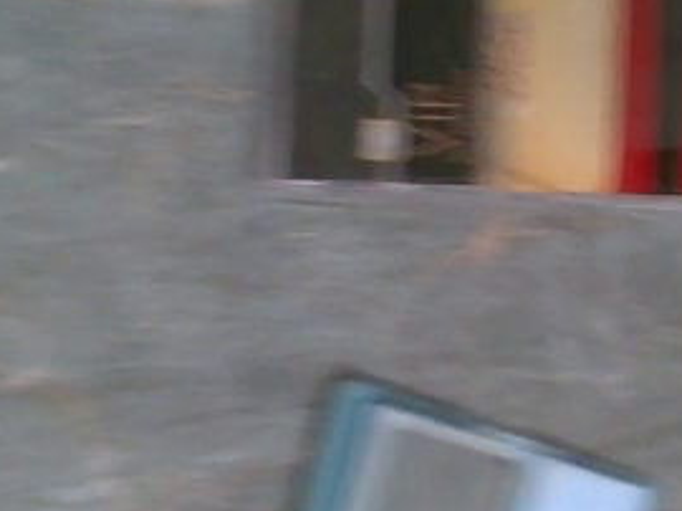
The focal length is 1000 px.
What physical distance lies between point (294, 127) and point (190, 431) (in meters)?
0.090

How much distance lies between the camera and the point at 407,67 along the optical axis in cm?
27.0

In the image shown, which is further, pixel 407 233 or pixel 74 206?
pixel 407 233

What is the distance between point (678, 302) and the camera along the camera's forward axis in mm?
393

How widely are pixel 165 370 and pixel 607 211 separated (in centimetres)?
18.1

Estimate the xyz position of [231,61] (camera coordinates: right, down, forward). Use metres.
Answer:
(-0.031, -0.054, 0.284)

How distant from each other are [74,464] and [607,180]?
0.547 feet

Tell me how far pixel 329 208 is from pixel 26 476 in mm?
116

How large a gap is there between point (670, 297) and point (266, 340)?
181 mm

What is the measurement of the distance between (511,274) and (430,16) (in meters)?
0.108

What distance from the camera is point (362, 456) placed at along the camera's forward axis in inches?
11.70

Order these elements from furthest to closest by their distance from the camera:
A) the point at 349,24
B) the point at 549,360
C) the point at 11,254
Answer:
the point at 549,360 > the point at 349,24 > the point at 11,254

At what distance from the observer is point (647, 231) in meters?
0.382

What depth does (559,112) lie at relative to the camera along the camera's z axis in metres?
0.280

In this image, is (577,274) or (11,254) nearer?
(11,254)

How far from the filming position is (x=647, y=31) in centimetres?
29.5

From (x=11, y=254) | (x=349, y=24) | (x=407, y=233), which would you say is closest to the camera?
(x=11, y=254)

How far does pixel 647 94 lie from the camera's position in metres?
0.295

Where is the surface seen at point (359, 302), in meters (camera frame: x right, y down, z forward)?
(0.006, 0.015, 0.309)

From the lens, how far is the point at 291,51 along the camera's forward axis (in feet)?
0.930

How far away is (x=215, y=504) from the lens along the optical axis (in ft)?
0.928

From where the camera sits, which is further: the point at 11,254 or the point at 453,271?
the point at 453,271

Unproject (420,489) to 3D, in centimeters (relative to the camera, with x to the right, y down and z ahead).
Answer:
(2.5, 7.4, 30.9)
